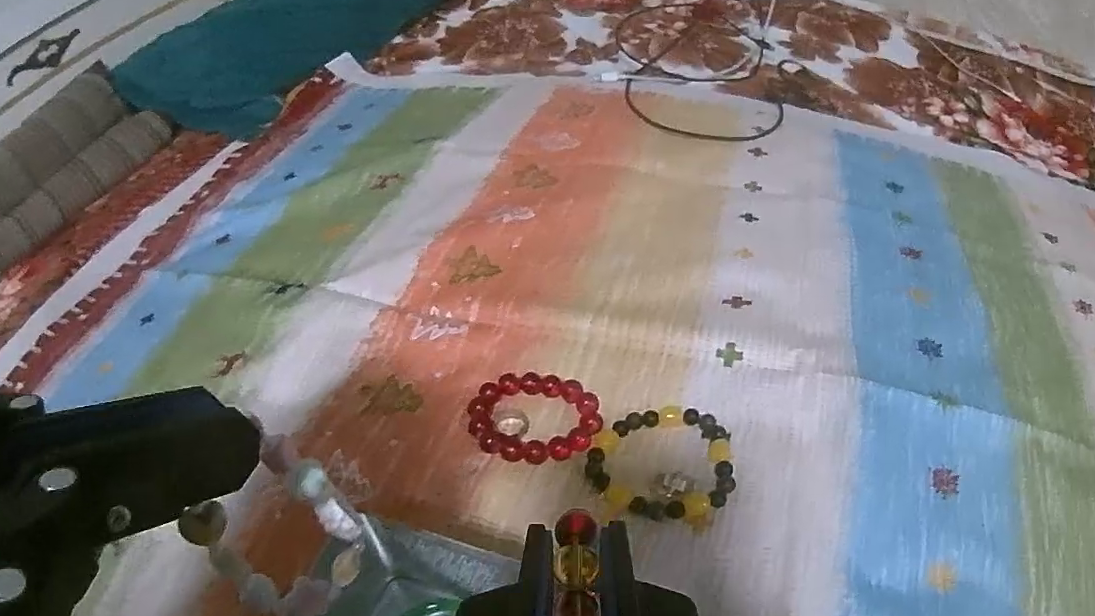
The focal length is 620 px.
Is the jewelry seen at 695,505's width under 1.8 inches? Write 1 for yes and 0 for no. 0
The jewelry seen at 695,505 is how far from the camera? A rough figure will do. roughly 12 inches
